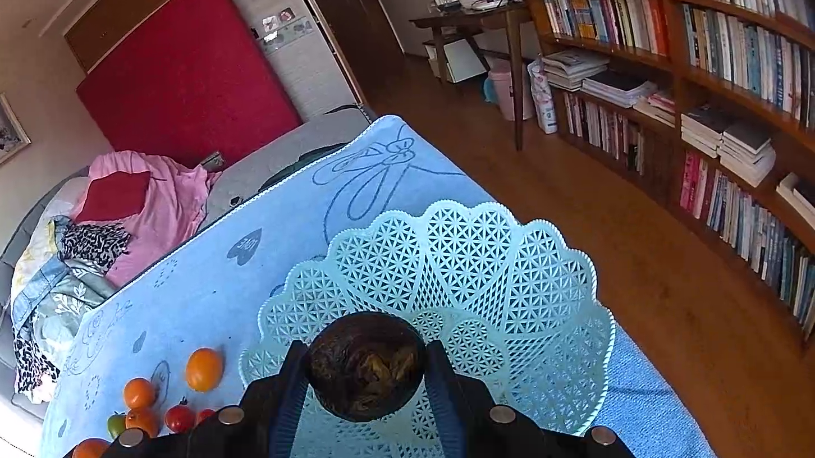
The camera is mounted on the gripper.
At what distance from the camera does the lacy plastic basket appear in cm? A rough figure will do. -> 24
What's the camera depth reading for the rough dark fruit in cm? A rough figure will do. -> 11
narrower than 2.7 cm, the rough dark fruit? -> no
